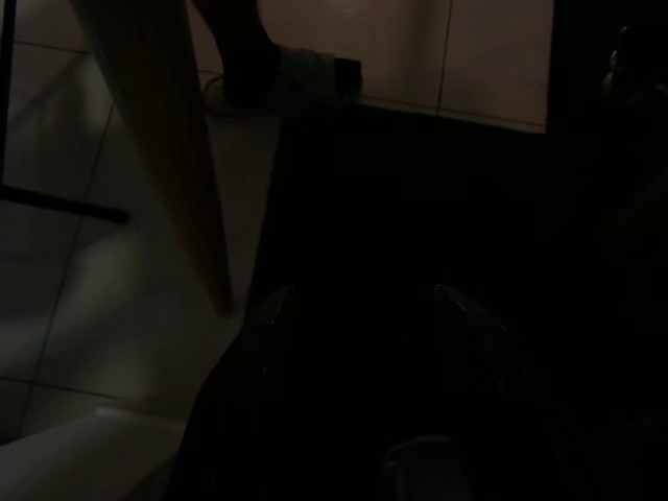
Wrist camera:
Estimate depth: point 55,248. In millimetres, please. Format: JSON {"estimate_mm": 702}
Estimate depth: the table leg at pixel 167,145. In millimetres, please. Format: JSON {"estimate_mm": 273}
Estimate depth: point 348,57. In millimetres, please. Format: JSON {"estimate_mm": 782}
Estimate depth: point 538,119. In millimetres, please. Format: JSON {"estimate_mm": 767}
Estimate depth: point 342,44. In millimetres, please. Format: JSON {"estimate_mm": 788}
